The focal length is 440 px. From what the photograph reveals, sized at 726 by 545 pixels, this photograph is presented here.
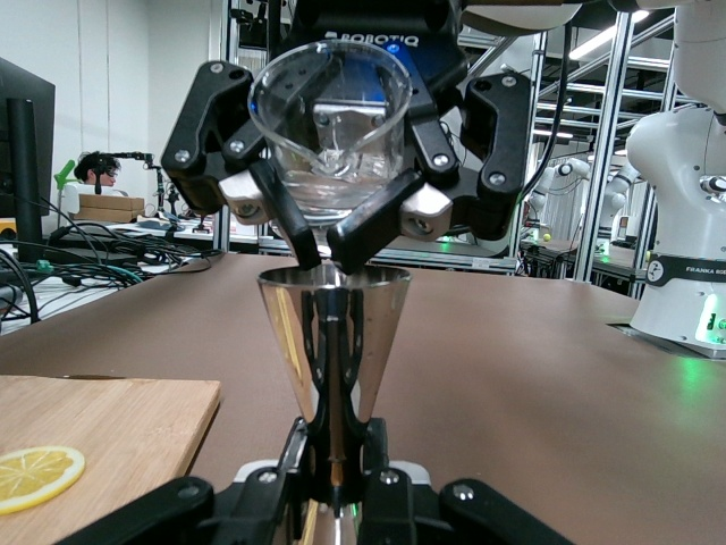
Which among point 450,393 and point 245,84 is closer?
point 245,84

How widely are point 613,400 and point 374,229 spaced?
0.466m

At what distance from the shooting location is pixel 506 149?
0.168 m

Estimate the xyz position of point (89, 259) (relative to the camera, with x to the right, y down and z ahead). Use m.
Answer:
(-0.568, -0.037, 0.892)

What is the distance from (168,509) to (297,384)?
0.045 metres

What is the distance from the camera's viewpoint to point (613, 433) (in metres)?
0.414

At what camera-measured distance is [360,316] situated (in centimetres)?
12.1

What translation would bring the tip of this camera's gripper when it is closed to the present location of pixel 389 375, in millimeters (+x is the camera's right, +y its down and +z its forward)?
(37, 51, 344)

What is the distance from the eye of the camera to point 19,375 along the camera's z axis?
0.421m

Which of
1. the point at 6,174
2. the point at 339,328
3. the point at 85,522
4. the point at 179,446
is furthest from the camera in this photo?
the point at 6,174

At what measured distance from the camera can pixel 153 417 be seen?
0.334m

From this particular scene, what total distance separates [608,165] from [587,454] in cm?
128.3

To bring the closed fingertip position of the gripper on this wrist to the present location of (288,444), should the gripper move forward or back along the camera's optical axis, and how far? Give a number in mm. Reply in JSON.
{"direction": "back", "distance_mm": 25}

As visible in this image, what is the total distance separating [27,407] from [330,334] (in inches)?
13.23

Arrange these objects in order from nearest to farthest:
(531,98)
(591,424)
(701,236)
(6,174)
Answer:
(531,98) < (591,424) < (701,236) < (6,174)

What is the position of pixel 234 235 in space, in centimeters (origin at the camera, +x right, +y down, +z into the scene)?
(-57.5, -18.1, 190.5)

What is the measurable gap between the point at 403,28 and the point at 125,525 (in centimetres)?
21.6

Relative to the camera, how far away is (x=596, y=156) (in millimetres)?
1400

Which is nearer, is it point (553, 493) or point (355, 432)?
point (355, 432)

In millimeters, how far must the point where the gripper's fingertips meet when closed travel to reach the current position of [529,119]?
147

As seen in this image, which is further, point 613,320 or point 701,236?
point 613,320

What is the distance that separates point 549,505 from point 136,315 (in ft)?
1.970

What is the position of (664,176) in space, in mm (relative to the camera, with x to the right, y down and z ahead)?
(508, -172, 744)

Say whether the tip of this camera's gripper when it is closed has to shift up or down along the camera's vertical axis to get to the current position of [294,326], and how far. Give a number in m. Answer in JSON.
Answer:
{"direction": "up", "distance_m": 0.049}

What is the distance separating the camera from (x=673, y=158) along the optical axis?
0.725 meters

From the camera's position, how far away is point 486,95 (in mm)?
187

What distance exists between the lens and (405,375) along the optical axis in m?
0.512
